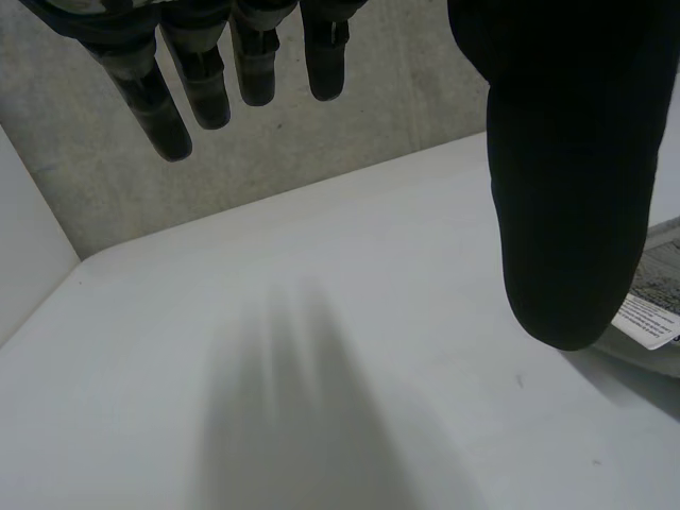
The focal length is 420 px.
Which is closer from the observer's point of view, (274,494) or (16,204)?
(274,494)

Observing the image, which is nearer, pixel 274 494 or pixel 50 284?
pixel 274 494

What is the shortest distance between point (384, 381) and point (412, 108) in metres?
0.542

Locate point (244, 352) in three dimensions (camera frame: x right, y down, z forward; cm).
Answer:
(-6.7, 6.6, 29.2)

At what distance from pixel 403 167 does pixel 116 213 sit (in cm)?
44.6

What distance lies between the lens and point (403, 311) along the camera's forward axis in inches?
11.35

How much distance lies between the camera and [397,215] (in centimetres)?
45.8

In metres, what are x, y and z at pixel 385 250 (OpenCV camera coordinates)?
(0.041, -0.008, 0.385)

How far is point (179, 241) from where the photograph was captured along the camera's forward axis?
0.575m

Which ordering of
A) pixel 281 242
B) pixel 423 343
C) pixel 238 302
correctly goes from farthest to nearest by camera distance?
pixel 281 242
pixel 238 302
pixel 423 343

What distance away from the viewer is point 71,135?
59.0cm

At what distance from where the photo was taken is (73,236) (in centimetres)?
63.9

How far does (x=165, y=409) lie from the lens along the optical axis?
258mm

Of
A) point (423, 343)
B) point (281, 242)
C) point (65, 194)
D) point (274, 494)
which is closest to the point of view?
point (274, 494)

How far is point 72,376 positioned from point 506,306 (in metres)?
0.326

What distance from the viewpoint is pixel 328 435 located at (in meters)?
0.207

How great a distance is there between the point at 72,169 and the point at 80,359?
0.383 m

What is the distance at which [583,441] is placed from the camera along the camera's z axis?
0.563ft

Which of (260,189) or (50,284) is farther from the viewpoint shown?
(260,189)

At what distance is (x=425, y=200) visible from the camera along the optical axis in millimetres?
478

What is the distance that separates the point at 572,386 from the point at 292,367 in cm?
15.6

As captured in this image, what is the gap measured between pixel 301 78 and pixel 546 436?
577mm

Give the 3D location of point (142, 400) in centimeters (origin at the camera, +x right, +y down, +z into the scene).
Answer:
(-13.0, 9.3, 27.1)
